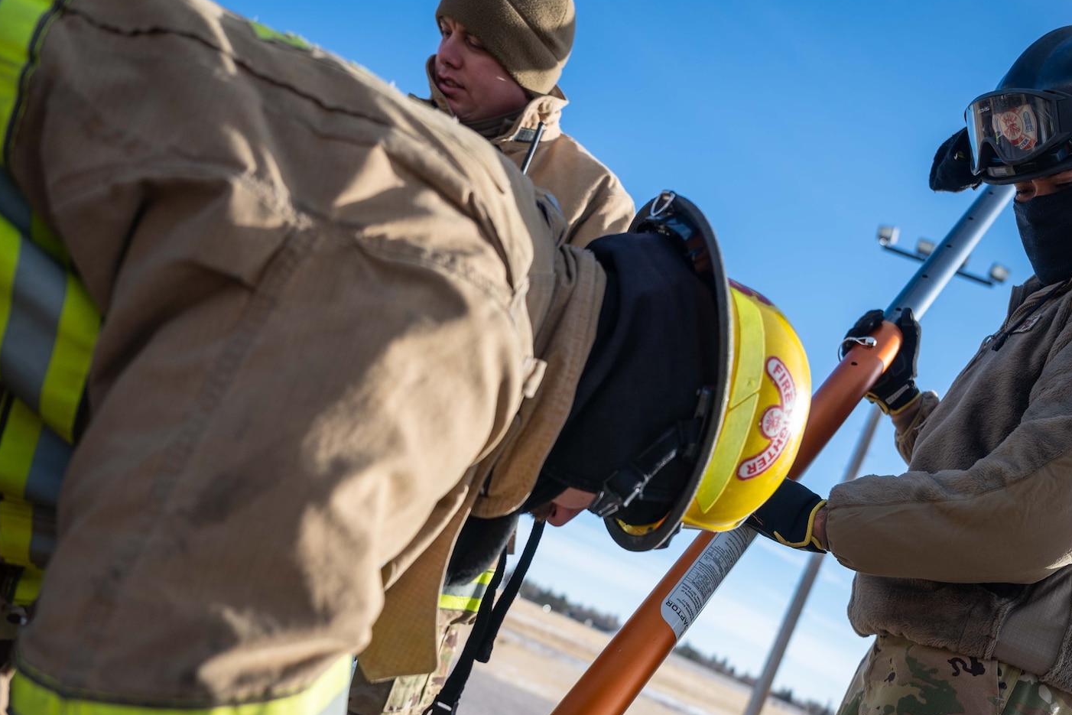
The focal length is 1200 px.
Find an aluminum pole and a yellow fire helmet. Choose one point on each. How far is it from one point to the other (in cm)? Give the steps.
Aluminum pole: pixel (673, 603), depth ≈ 128.6 cm
Yellow fire helmet: pixel (739, 404), depth ≈ 92.8 cm
Gap across the image ≈ 20.3 cm
Depth gap = 128.6 - 92.8 = 35.8 cm
Distance = √(gap across the image² + depth gap²) = √(20.3² + 35.8²) = 41.2 cm
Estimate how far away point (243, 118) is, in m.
0.68
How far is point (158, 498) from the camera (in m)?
0.64
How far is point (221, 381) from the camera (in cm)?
64.8
